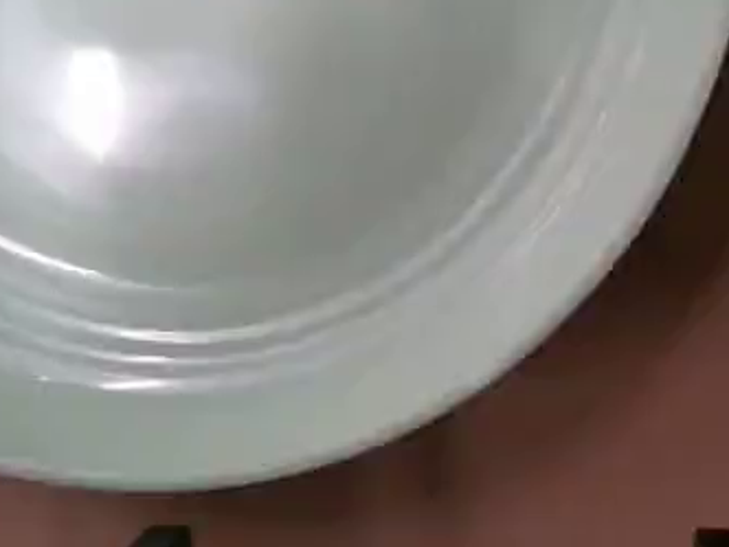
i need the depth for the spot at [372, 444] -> 15.3 cm
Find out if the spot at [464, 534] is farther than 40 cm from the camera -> no
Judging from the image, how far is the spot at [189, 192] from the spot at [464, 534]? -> 8.9 cm
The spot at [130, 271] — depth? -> 16.4 cm
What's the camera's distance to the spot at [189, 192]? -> 16.1 cm
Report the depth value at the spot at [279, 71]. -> 15.5 cm
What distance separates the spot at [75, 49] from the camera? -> 15.6 cm
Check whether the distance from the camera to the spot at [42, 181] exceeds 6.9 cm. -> yes
